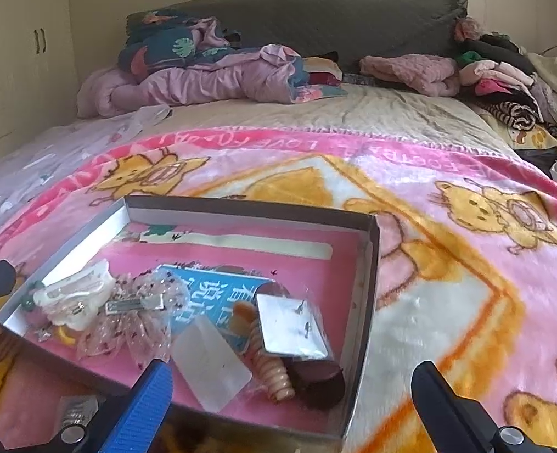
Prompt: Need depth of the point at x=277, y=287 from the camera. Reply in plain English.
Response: 26 cm from the camera.

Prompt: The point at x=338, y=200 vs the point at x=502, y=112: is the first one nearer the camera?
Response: Yes.

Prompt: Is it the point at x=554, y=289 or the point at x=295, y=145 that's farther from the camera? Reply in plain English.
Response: The point at x=295, y=145, by depth.

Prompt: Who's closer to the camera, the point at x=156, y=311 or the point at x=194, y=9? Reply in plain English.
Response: The point at x=156, y=311 is closest.

